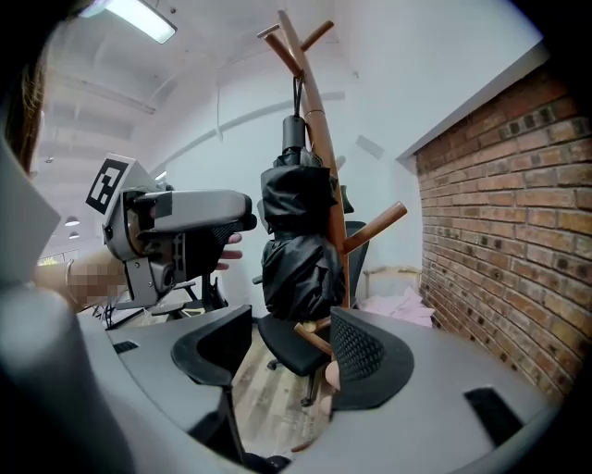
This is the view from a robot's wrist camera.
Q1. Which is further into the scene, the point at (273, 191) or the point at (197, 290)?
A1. the point at (197, 290)

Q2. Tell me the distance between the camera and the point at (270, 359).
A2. The depth is 980 mm.

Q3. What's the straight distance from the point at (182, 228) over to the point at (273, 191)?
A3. Just about 89 mm.

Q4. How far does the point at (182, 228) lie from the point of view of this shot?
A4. Maybe 90 mm.

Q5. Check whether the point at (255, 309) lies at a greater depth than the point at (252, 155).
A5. Yes

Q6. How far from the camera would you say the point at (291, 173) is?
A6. About 128 mm.

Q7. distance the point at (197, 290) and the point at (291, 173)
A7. It comes to 1763 mm.

